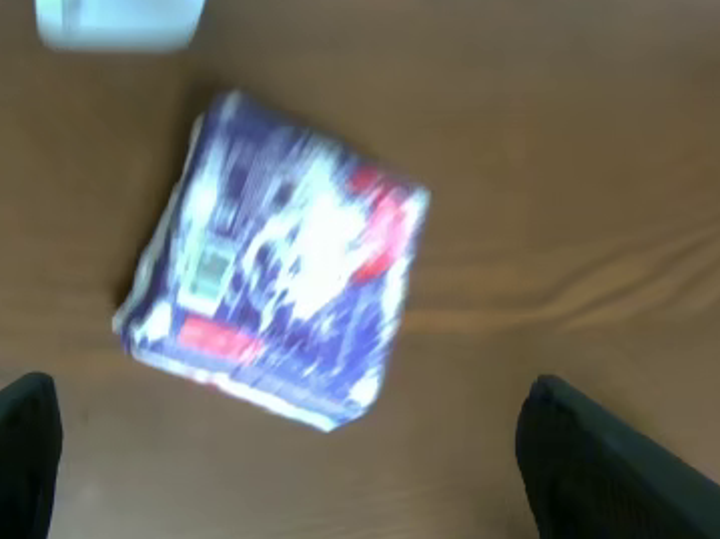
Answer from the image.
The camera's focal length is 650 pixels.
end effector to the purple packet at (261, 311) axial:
0.172 m
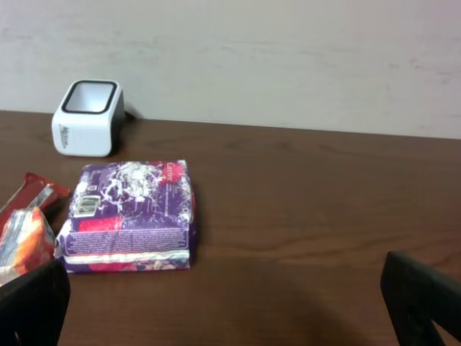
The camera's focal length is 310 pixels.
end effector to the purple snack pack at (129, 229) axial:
0.153 m
